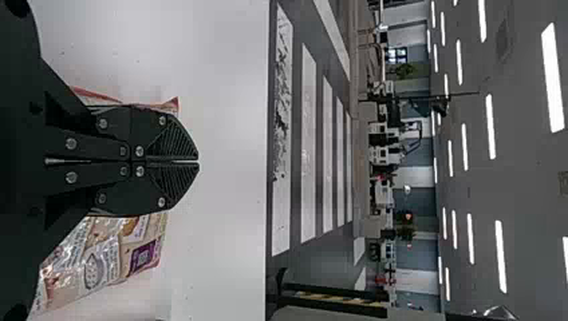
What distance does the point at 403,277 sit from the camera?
12.53 m

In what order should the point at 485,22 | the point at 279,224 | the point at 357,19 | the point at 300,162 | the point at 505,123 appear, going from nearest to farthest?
the point at 279,224, the point at 300,162, the point at 505,123, the point at 485,22, the point at 357,19

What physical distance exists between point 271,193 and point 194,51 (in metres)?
2.06

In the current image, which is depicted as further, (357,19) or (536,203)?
(357,19)

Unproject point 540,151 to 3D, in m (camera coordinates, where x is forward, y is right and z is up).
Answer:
(3.698, 3.230, 0.096)

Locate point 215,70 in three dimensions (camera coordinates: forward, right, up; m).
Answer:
(0.433, -0.110, 0.133)

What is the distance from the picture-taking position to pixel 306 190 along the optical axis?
3264mm

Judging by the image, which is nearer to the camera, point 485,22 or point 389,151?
point 485,22

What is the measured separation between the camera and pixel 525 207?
415.4 centimetres

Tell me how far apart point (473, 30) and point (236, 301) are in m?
8.07

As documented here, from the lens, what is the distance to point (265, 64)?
603 millimetres

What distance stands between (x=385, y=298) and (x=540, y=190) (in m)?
2.97

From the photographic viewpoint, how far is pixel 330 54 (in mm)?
4697

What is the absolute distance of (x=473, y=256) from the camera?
7083 mm

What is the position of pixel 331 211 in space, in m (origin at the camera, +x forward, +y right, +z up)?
(4.421, 0.651, -0.803)

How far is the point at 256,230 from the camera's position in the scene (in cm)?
53.8

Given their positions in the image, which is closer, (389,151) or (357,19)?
(357,19)

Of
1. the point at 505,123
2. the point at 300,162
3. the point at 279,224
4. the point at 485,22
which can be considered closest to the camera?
the point at 279,224

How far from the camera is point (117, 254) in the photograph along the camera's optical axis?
0.715ft

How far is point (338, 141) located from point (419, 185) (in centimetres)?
893.3

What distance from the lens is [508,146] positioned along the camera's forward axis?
474.0 centimetres

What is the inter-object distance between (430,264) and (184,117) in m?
13.95

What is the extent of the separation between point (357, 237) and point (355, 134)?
2319mm
